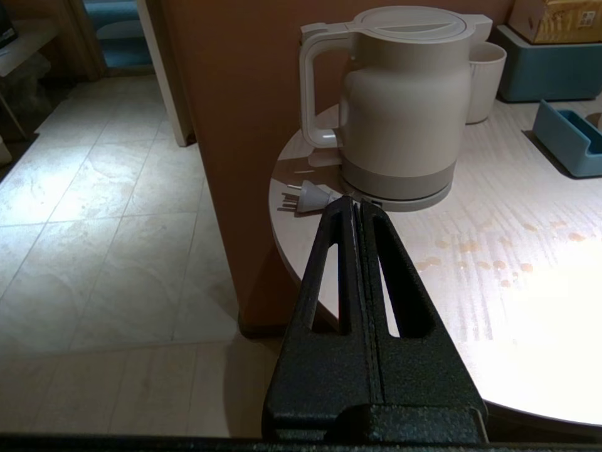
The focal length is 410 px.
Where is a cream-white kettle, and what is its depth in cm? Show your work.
Position in the image: (396, 137)
Edges: (300, 92), (467, 110)
Apparent span = √((467 - 300)² + (110 - 92)²) = 168 px
Real span ≈ 17.6 cm
Depth = focal length · real span / apparent span = 410 · 17.6 / 168 = 43.0 cm
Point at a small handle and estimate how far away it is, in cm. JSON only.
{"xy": [324, 36], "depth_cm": 39.3}
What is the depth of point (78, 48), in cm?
240.9
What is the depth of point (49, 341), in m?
1.213
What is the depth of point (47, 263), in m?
1.433
